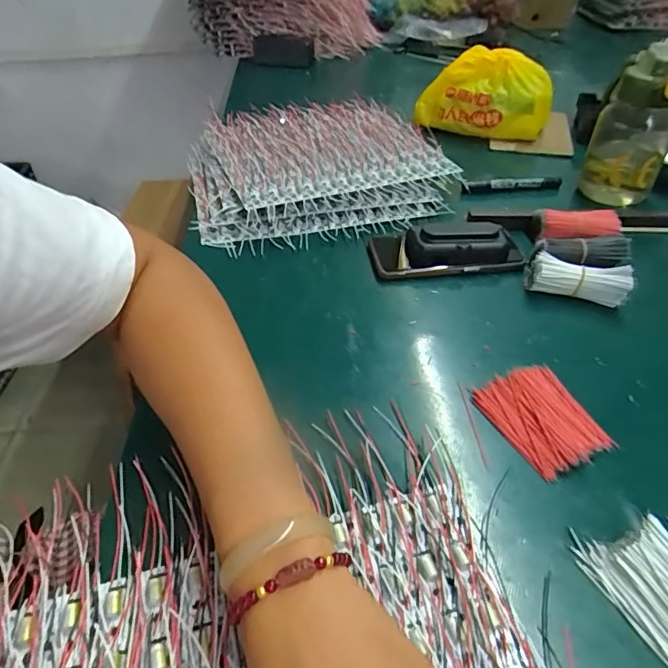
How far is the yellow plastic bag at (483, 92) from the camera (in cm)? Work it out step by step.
Edges: (415, 102), (552, 101)
True size ≈ 21.4 cm
Apparent size = √((552 - 415)² + (102 - 101)²) = 137 px
Focal length ≈ 480 px
Depth = focal length × true size / apparent size = 480 × 21.4 / 137 = 75.0 cm
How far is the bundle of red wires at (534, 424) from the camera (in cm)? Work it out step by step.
Edges: (498, 376), (578, 466)
True size ≈ 9.4 cm
Apparent size = √((578 - 498)² + (466 - 376)²) = 120 px
Depth = focal length × true size / apparent size = 480 × 9.4 / 120 = 37.6 cm
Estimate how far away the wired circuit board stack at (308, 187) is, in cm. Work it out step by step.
Edges: (195, 209), (461, 168)
True size ≈ 37.7 cm
Apparent size = √((461 - 195)² + (209 - 168)²) = 269 px
Depth = focal length × true size / apparent size = 480 × 37.7 / 269 = 67.3 cm
